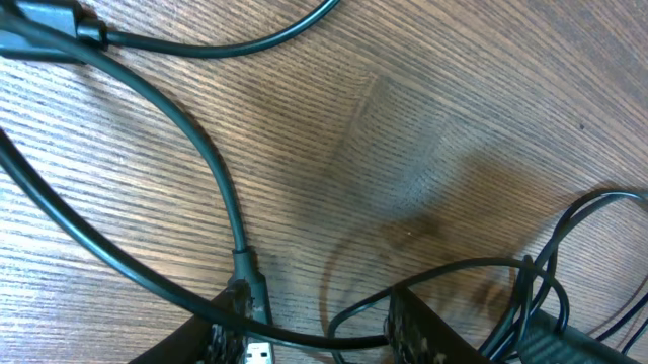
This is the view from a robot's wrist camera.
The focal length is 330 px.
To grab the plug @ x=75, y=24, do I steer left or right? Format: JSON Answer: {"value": "left"}
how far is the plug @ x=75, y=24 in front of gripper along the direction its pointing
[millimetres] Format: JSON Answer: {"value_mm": 19}
